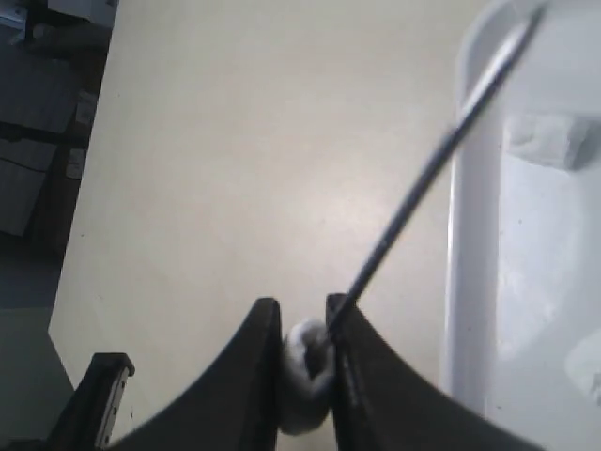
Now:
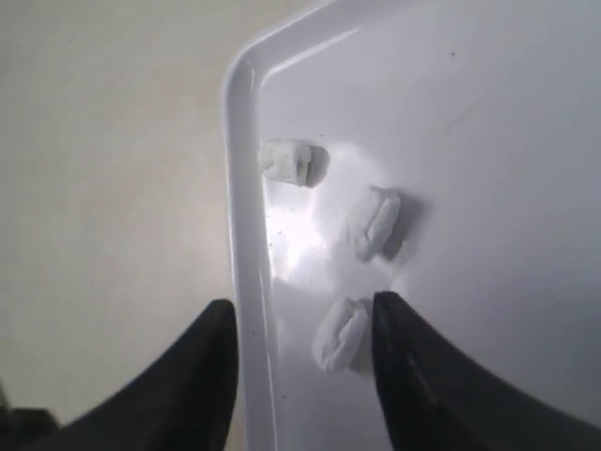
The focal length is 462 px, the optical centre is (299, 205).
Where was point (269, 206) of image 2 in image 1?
[507, 187]
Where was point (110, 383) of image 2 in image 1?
hidden
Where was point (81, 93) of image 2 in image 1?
[271, 48]
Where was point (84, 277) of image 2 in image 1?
[254, 231]
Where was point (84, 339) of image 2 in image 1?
[249, 292]
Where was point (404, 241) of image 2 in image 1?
out of view
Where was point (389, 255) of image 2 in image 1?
out of view
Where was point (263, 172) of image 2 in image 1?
[505, 147]
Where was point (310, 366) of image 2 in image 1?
[546, 380]
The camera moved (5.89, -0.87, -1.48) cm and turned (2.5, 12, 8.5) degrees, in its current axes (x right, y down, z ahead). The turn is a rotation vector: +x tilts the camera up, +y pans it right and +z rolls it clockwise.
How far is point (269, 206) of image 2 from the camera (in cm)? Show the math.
In image 1: (507, 187)
Lens distortion: small
With the camera's turn undone = (507, 187) rotated by (-2.5, -12, -8.5) degrees = (396, 186)
Shift in x = 396 - 269 = 127 px
Pixels from centre = 396 - 299 = 97 px
Depth = (focal length * move right - pixels from centre * move ahead) / shift = (462 * 5.89 - 97 * (-1.48)) / 127 = (2721.18 - (-143.56)) / 127 = 2864.74 / 127 = 22.6 cm
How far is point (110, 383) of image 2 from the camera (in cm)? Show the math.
In image 1: hidden, so can't triangulate
Depth by eye ≈ 30.5 cm
